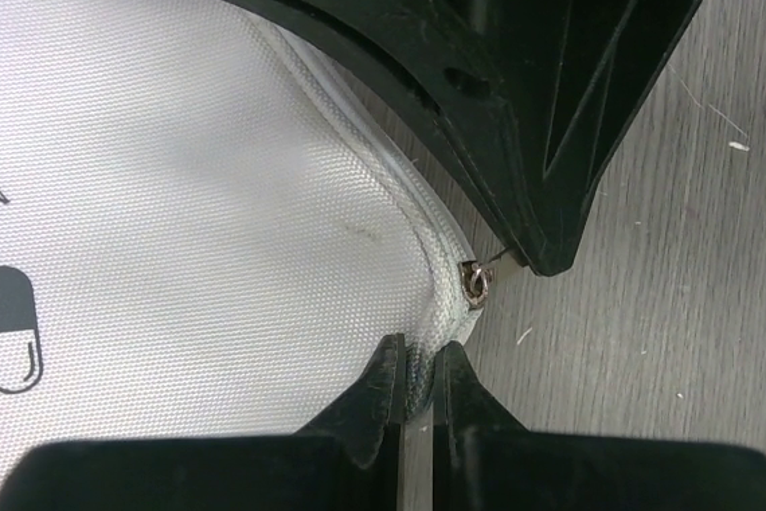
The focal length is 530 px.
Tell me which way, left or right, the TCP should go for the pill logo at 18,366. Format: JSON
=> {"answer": "left"}
